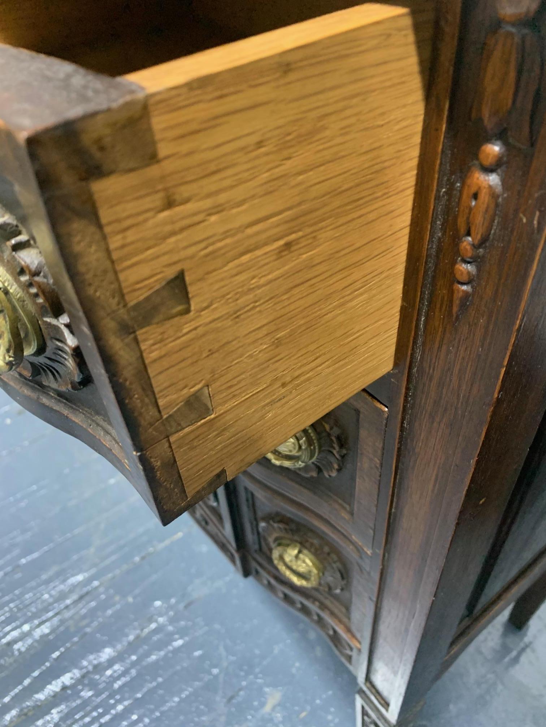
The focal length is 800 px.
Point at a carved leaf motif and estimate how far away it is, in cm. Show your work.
Location: (498, 78)
Opposite edges: (488, 132), (507, 27)
Size in pixels = √((507 − 488)² + (132 − 27)²) = 107 px
Physical size ≈ 5.2 cm
Distance from the camera = focal length × physical size ÷ size in pixels = 800 × 5.2 ÷ 107 = 38.9 cm
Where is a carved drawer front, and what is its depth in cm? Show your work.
Location: (306, 566)
Opposite edges: (236, 480), (358, 649)
Size in pixels = √((358 − 236)² + (649 − 480)²) = 208 px
Physical size ≈ 20.3 cm
Distance from the camera = focal length × physical size ÷ size in pixels = 800 × 20.3 ÷ 208 = 78.1 cm
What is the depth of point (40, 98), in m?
0.34
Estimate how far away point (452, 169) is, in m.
0.42
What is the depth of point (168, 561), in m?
1.02
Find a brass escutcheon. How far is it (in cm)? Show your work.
Location: (296, 450)
Opposite edges: (272, 462), (318, 438)
Size in pixels = √((318 − 272)² + (462 − 438)²) = 52 px
Physical size ≈ 3.9 cm
Distance from the camera = focal length × physical size ÷ size in pixels = 800 × 3.9 ÷ 52 = 60.0 cm
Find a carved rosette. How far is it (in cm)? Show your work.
Location: (302, 555)
Opposite edges: (260, 520), (343, 588)
Size in pixels = √((343 − 260)² + (588 − 520)²) = 107 px
Physical size ≈ 10.1 cm
Distance from the camera = focal length × physical size ÷ size in pixels = 800 × 10.1 ÷ 107 = 75.5 cm
